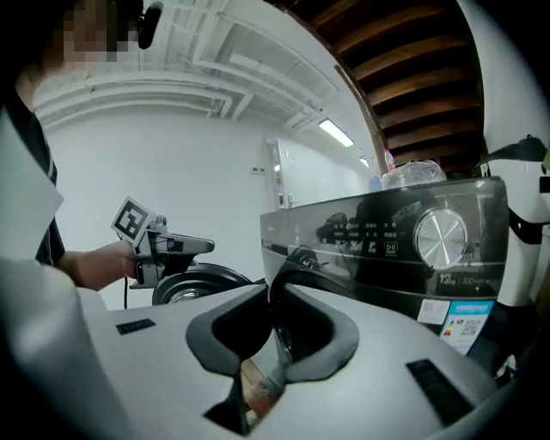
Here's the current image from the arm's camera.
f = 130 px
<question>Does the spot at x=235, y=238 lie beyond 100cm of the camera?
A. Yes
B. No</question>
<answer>A</answer>
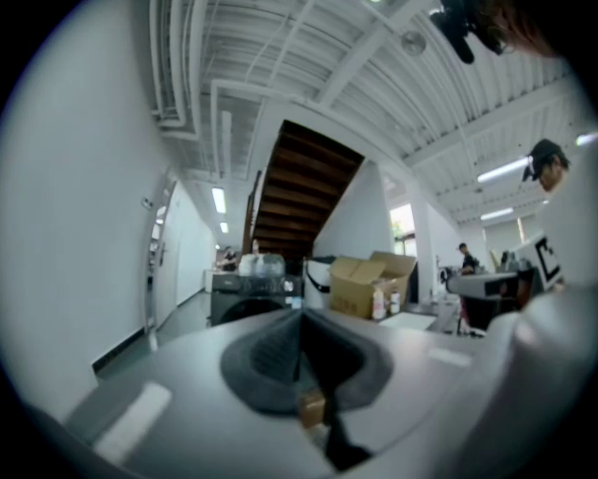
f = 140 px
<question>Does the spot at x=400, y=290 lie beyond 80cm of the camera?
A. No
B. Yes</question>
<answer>B</answer>
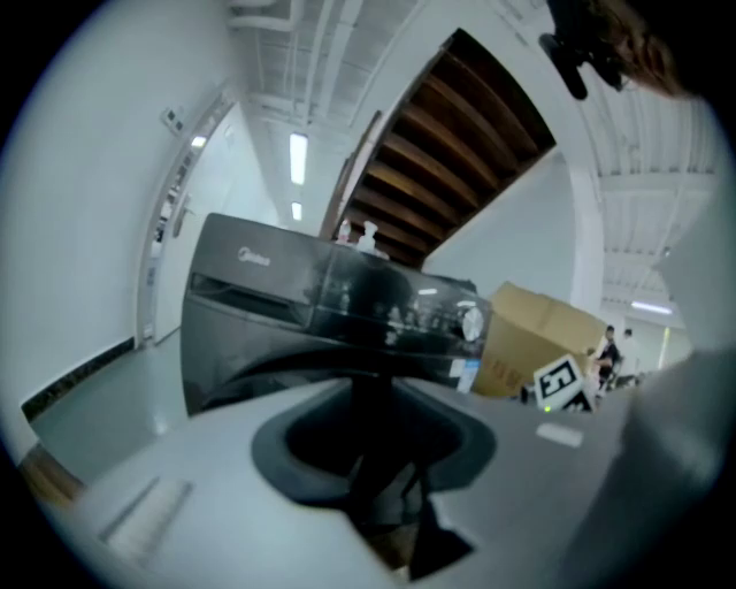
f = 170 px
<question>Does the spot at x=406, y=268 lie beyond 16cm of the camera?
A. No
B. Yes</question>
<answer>B</answer>
